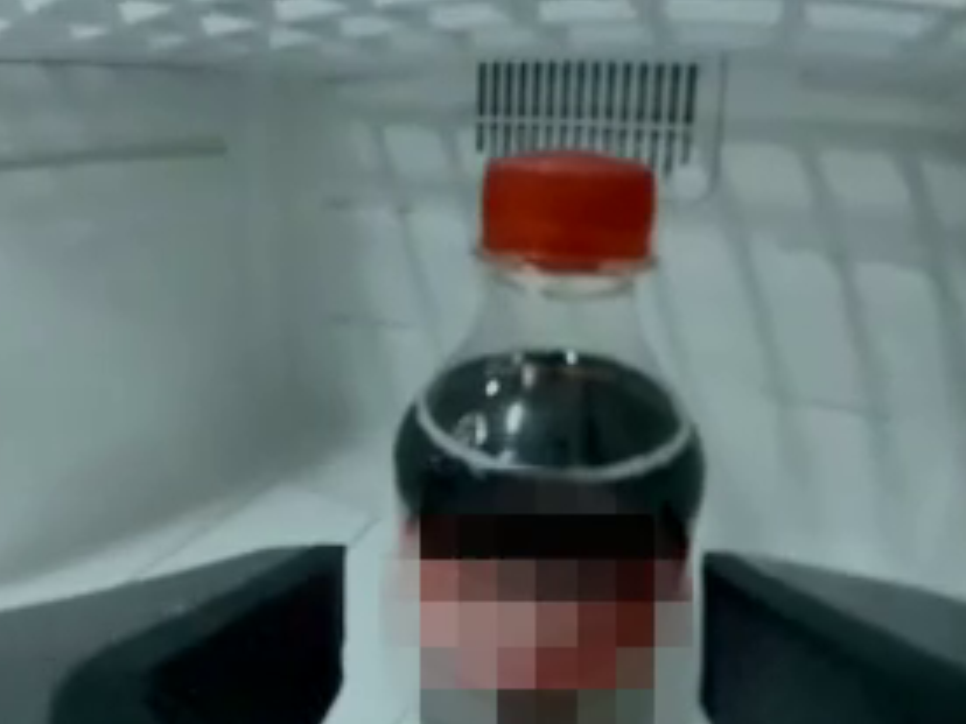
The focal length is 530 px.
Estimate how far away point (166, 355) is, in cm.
22.1
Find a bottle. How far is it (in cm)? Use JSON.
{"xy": [547, 459], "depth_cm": 7.9}
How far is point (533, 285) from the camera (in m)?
0.084
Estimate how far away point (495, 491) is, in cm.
7.8
